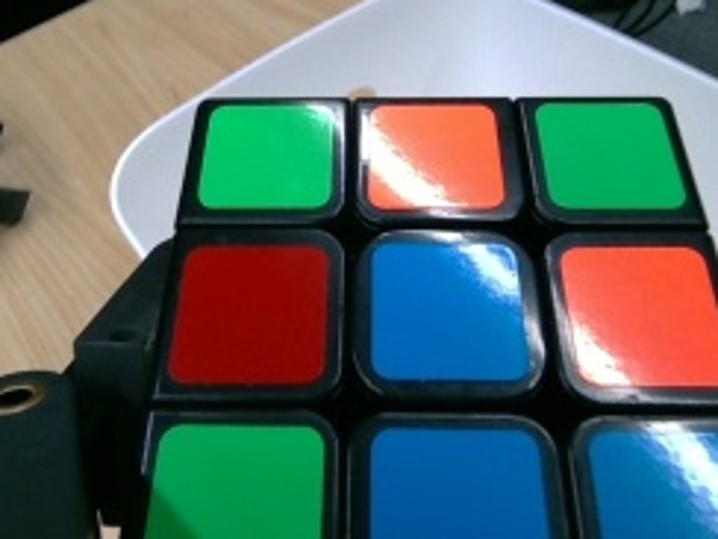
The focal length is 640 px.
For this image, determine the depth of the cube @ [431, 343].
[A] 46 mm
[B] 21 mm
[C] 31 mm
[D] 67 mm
[D] 67 mm
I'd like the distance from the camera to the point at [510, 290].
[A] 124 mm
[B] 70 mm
[B] 70 mm
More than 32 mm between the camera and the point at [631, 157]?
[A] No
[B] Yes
[B] Yes
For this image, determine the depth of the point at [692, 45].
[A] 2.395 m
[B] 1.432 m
[B] 1.432 m
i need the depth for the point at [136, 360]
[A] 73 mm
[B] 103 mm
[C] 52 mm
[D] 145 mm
[A] 73 mm
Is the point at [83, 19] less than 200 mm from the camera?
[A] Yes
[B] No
[B] No
